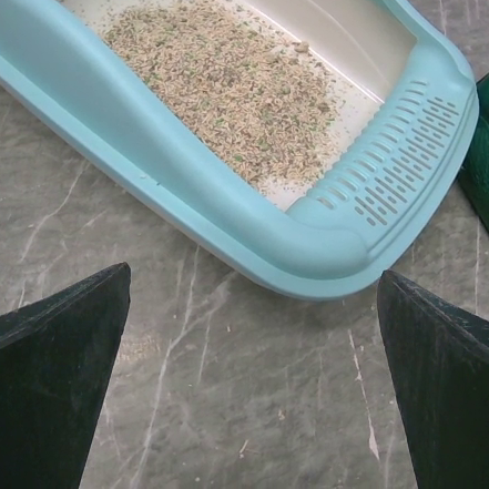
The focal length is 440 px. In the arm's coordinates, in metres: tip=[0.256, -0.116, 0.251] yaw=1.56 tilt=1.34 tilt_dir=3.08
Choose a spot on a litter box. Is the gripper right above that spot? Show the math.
Litter box: at (26, 14)
Where the gripper would land: (193, 369)
Offset right in the image ≈ -0.140 m
Offset up in the image ≈ 0.193 m
Image right, in the arm's axes = (cos(yaw), sin(yaw)) = (cos(1.56), sin(1.56)) = (0.011, 1.000)
Image up, in the arm's axes = (-sin(yaw), cos(yaw)) = (-1.000, 0.011)
Move = offset right × image right + offset up × image up = -0.140 × (0.011, 1.000) + 0.193 × (-1.000, 0.011) = (-0.195, -0.138) m
Goal = tip + move = (0.256, -0.116) + (-0.195, -0.138) = (0.061, -0.254) m
Length of the move = √((-0.195)² + (-0.138)²) = 0.239 m
Lined up (within 0.02 m)? 0.239 ≥ 0.02, so no
